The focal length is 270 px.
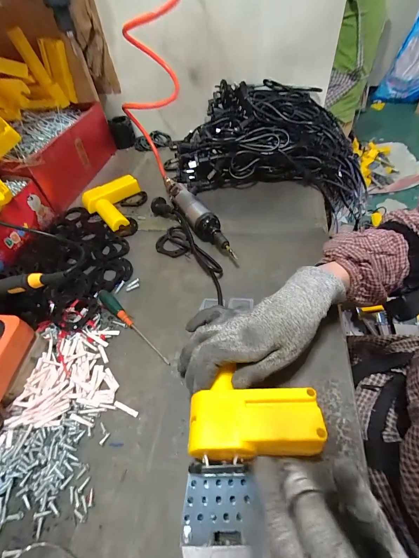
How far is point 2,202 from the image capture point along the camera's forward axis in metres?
0.415

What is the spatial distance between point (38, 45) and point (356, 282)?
0.759 metres

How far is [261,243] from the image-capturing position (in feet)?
1.429

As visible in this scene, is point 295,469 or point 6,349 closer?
point 295,469

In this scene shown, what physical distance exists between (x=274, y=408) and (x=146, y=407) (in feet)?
0.463

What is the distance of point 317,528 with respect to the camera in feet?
0.472

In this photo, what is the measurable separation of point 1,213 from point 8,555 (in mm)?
426

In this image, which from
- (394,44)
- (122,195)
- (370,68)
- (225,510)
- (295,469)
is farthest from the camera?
(394,44)

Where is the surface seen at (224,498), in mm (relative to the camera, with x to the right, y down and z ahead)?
(11, 173, 209)

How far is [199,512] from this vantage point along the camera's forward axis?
0.677 feet

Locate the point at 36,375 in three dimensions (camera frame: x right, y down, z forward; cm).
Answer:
(-20.3, 11.3, 31.1)

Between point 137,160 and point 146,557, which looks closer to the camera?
point 146,557

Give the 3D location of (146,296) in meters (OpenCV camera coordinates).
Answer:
(-0.091, 0.025, 0.388)

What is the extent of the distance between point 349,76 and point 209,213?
0.879 meters

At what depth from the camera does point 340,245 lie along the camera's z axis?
0.294m

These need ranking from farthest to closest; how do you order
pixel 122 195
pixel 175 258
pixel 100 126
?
pixel 100 126 → pixel 122 195 → pixel 175 258

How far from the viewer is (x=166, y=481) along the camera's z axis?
9.65 inches

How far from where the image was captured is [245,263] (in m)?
0.408

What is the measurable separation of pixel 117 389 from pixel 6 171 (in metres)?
0.447

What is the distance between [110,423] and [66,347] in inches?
4.56

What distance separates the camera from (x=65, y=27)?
458 mm

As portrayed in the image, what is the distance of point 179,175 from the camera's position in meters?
0.554
